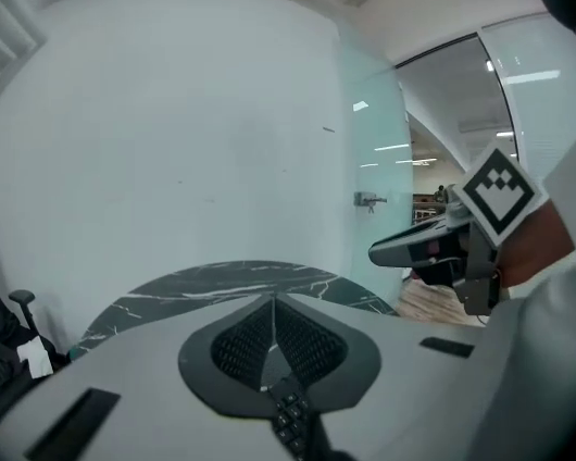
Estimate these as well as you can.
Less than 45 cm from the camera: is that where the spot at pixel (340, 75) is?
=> no
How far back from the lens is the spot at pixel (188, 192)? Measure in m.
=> approximately 0.596 m
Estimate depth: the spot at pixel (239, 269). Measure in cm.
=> approximately 66.7 cm
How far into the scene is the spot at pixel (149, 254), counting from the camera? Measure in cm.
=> approximately 55.3 cm
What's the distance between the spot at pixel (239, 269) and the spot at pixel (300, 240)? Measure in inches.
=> approximately 14.0 in
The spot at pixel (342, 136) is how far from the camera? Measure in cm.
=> approximately 90.2 cm
